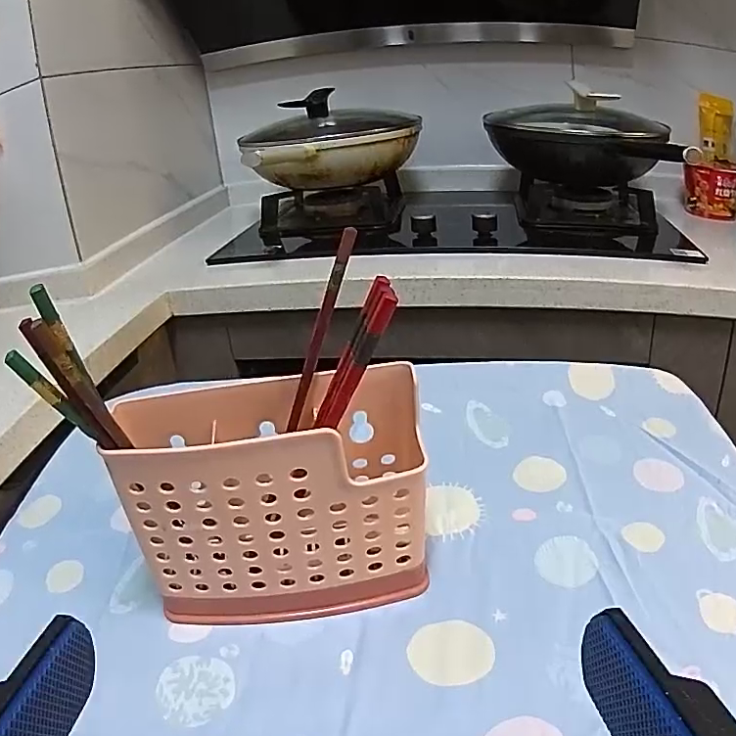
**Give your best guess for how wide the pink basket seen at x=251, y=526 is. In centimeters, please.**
approximately 18.0 cm

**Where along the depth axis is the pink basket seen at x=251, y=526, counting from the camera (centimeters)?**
approximately 35.1 cm

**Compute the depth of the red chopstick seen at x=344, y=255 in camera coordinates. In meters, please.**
approximately 0.343 m

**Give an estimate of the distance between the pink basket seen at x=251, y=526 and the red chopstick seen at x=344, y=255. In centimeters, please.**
approximately 16.7 cm

